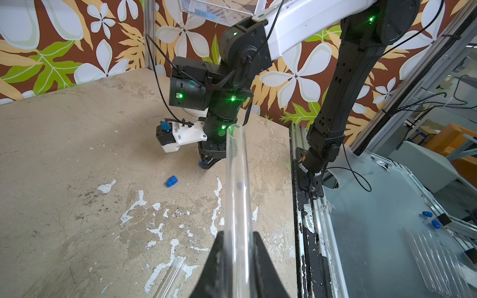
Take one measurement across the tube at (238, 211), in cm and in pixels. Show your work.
Physical size ≈ 1.2 cm
Endpoints: (224, 211), (250, 211)
Size in the image = 250 − 224 = 26 px
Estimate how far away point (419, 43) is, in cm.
54.8
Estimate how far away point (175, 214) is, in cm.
31.1
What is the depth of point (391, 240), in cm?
42.5
